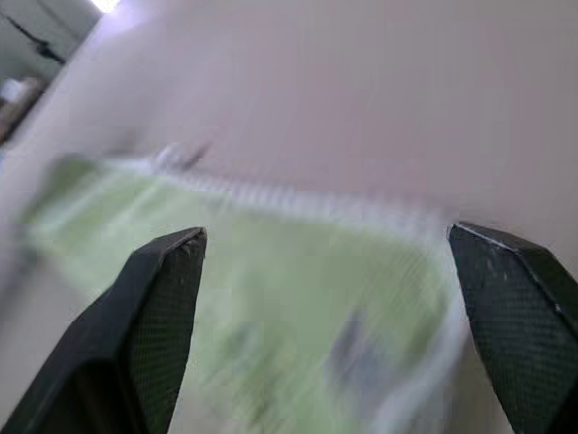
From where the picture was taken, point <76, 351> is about 6 cm away.
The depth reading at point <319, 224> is 20 cm.
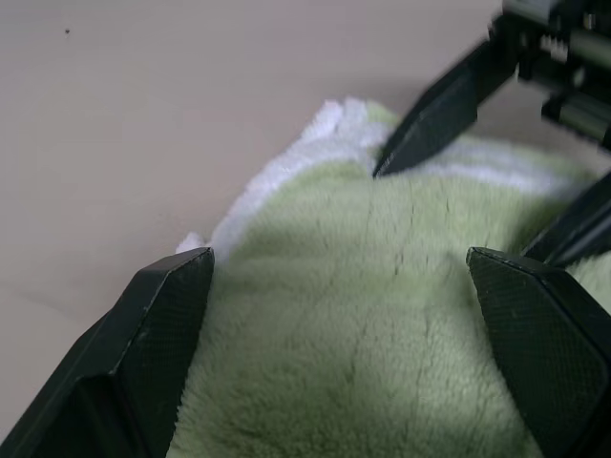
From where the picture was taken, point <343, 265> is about 10 cm away.
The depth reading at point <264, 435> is 7 cm.
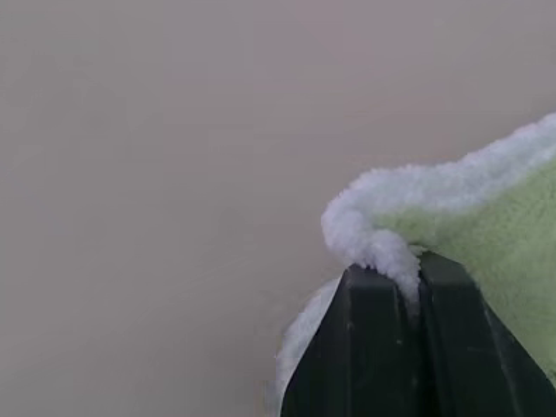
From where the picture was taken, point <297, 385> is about 7 cm away.
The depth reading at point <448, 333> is 7 cm.
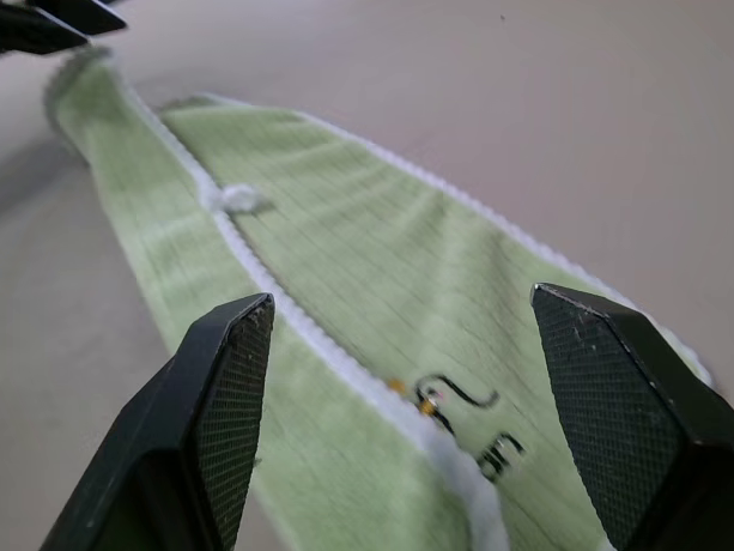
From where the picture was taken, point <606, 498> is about 7 cm away.
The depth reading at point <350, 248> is 25 cm.
